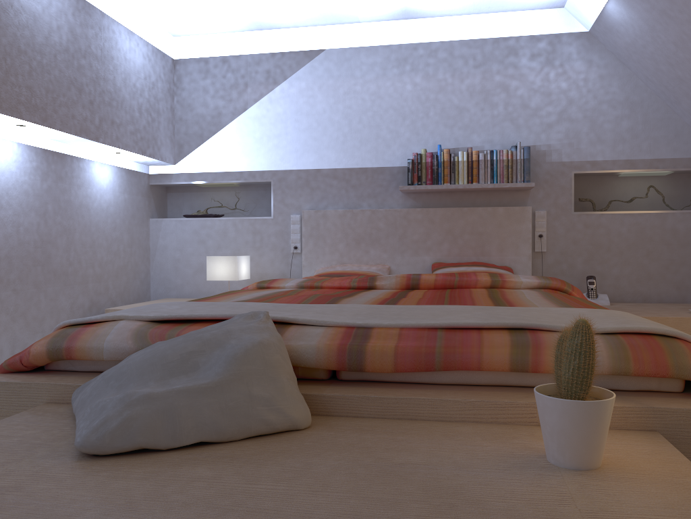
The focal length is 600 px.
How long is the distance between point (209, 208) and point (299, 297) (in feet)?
8.58

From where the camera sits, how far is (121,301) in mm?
4384

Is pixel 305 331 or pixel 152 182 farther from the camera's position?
pixel 152 182

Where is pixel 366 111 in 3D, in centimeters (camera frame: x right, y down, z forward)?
(15, -110, 446)

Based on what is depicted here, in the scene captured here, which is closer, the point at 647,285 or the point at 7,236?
the point at 7,236

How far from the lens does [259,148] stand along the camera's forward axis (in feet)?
15.1

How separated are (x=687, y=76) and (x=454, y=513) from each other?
359 cm

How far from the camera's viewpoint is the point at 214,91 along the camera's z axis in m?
4.67

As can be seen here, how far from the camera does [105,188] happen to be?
165 inches

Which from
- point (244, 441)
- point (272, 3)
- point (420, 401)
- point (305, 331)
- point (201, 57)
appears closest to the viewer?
point (244, 441)

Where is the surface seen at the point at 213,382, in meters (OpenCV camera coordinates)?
(-0.28, 0.26, 1.28)

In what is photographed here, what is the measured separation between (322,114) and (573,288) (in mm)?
2265

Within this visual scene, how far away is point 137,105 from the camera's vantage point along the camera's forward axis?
164 inches

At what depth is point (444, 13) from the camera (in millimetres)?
4272

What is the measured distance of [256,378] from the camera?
1324 millimetres

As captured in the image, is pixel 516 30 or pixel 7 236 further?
pixel 516 30

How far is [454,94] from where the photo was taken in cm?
434

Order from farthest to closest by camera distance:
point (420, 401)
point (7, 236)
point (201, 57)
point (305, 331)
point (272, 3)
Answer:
point (201, 57) > point (272, 3) > point (7, 236) > point (305, 331) > point (420, 401)

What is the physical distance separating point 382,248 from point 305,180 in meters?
0.80

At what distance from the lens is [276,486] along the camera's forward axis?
3.32ft

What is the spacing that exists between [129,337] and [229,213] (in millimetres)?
3411

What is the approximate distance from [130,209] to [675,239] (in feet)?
12.8

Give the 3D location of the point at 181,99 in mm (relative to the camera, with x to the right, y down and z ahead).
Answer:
(-1290, -1258, 4719)
